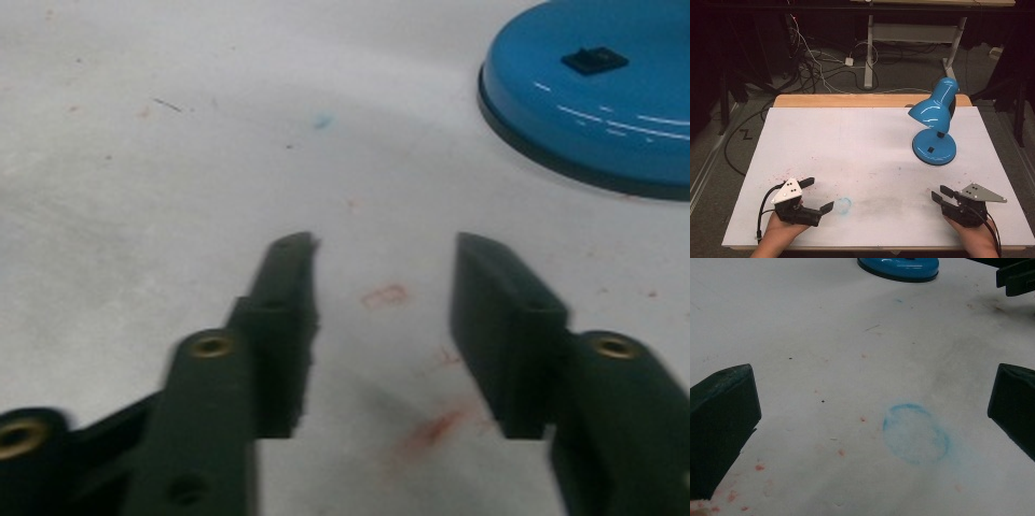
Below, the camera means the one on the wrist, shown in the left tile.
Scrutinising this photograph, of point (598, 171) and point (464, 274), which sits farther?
point (598, 171)

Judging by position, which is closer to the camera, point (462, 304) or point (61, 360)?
point (462, 304)

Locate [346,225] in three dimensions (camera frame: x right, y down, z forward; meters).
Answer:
(0.000, -0.012, 0.173)

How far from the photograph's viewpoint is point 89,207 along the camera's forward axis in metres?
0.192

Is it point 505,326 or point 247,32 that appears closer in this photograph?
point 505,326

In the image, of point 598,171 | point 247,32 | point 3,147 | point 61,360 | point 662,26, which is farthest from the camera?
point 247,32

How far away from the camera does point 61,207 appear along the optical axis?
19.4 centimetres

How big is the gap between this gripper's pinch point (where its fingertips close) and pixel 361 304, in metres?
0.038

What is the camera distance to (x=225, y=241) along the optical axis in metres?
0.173

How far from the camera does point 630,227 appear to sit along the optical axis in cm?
16.1

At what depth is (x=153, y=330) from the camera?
14.8cm

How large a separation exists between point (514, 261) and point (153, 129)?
0.654 feet

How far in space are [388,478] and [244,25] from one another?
0.968ft

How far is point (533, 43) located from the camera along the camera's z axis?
0.671 feet

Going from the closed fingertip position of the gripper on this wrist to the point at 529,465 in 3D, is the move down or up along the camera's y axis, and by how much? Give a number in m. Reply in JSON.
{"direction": "down", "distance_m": 0.044}

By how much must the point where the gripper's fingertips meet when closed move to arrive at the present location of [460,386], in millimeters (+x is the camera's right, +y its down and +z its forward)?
(22, 29, 15)

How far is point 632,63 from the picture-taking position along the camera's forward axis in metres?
0.185

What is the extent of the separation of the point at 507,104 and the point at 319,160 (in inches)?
3.22

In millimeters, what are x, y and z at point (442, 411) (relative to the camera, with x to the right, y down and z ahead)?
(26, 41, 123)

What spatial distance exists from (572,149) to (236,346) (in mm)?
156

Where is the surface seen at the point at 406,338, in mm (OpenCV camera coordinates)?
(18, 24, 139)

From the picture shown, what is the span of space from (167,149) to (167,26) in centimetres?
15.0

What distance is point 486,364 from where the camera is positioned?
0.086 meters

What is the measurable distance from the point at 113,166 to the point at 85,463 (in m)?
0.177

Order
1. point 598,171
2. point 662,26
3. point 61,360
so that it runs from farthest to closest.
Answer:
point 662,26, point 598,171, point 61,360

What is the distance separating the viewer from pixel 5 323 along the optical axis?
15.5 cm

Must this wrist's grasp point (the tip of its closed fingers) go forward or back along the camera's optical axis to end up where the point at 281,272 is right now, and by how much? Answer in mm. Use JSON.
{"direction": "back", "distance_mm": 25}
